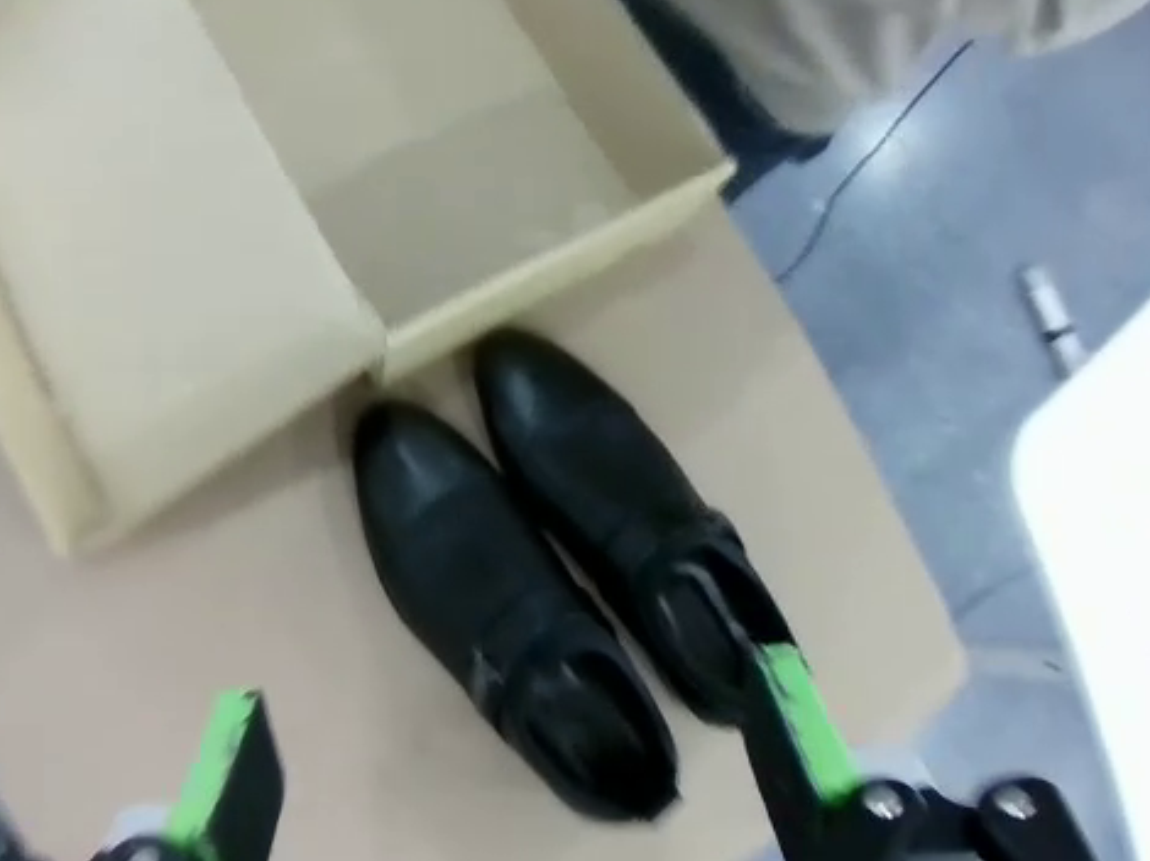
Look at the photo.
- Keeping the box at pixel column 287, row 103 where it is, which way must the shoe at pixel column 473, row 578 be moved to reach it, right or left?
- left
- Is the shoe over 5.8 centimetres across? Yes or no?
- yes
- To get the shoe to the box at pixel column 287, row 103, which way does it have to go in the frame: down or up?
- up
